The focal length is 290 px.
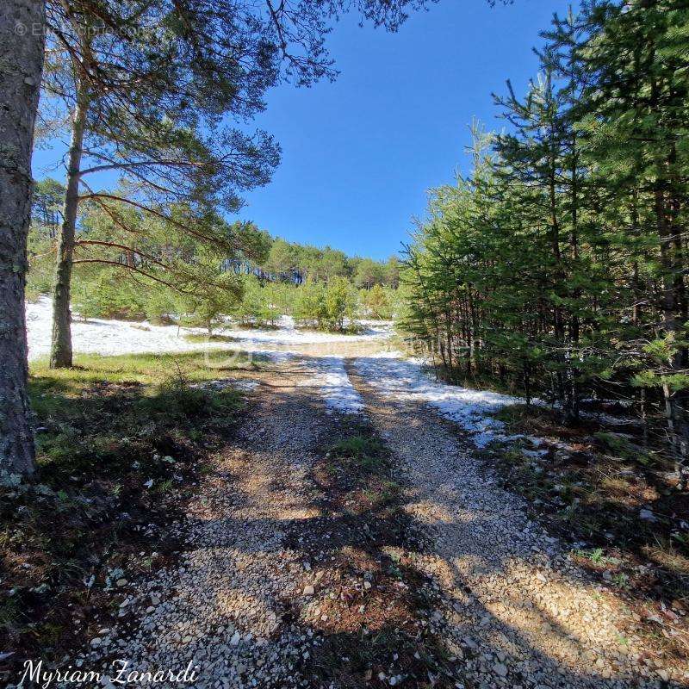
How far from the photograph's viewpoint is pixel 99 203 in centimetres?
896

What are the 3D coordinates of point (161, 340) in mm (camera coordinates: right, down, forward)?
(-12402, -263, 19500)

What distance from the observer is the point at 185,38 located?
4.85m

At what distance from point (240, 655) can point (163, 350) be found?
16.4 m

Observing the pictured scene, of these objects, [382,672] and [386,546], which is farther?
[386,546]

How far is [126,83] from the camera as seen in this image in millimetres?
5324

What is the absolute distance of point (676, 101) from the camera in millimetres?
3697

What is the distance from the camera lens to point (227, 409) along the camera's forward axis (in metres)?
7.21

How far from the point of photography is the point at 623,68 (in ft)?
14.0

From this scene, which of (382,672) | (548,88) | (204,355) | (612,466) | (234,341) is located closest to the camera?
(382,672)

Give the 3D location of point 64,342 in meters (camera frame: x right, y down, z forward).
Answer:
(-8.75, -0.07, 8.98)

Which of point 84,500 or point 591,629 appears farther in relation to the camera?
point 84,500

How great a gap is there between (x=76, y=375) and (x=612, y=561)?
39.1ft

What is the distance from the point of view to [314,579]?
2.95 metres

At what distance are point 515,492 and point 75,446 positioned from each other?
6.49 meters

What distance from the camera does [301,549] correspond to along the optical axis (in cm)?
332

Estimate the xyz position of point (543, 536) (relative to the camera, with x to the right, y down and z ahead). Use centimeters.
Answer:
(244, 235, 353)

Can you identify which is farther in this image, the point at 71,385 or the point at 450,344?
the point at 450,344

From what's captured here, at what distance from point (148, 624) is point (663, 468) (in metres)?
7.06

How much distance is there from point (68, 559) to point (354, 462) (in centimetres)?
371

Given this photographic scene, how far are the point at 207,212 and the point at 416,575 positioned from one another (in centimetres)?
924

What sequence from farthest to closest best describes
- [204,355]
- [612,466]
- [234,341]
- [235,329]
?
[235,329] → [234,341] → [204,355] → [612,466]

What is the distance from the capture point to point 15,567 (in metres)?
2.46
